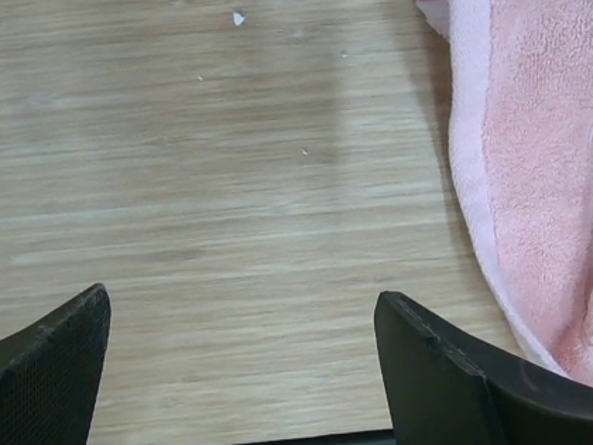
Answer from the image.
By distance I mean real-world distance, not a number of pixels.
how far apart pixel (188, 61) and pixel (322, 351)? 151mm
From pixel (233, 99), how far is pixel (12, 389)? 166mm
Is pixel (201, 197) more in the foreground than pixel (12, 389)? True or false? false
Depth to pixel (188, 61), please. 221mm
